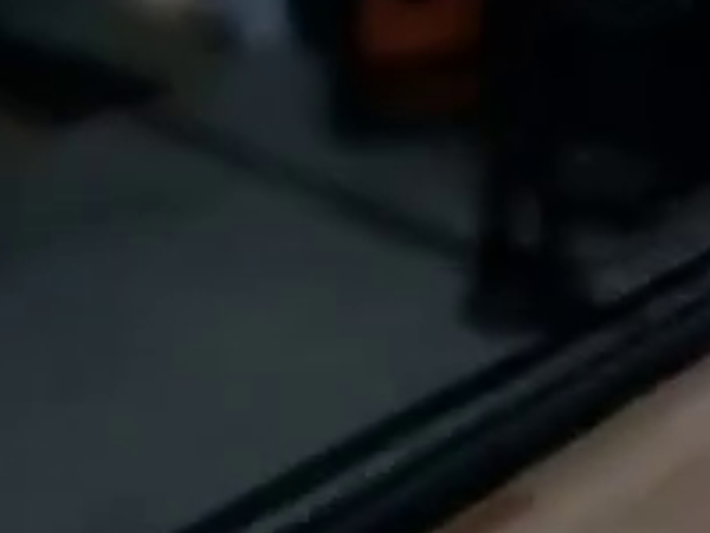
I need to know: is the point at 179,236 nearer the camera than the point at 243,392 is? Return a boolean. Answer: false
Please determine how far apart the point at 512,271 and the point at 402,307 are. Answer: roughly 23 cm
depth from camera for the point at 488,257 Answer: roughly 237 cm
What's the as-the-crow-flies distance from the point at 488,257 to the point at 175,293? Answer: roughly 65 cm
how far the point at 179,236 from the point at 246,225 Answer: roughly 15 cm
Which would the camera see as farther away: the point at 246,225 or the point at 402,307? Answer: the point at 246,225
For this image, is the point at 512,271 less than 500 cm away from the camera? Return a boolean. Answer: true
